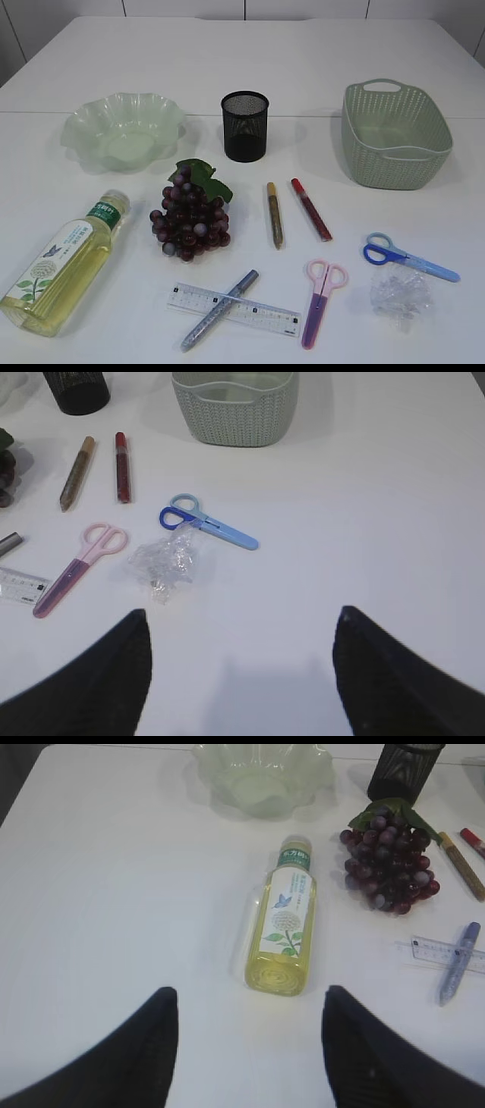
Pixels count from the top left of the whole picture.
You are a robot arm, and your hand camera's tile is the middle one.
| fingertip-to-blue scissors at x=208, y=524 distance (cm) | 30.5 |
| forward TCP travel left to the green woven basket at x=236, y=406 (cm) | 36.8 |
